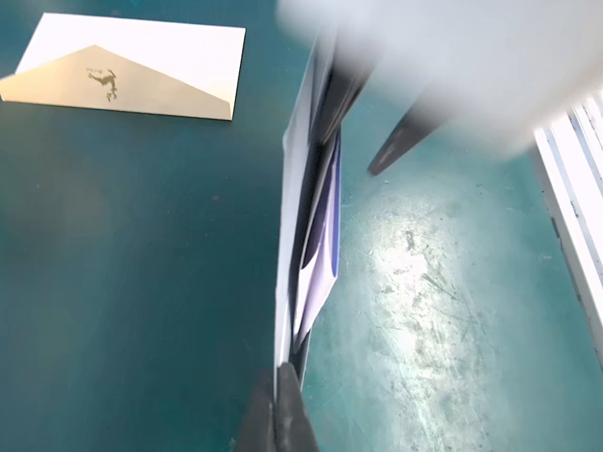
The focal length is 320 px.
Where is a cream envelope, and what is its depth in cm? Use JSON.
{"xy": [111, 63], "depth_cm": 28.9}
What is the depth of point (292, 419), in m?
0.071
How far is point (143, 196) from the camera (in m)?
0.258
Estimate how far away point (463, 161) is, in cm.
28.2
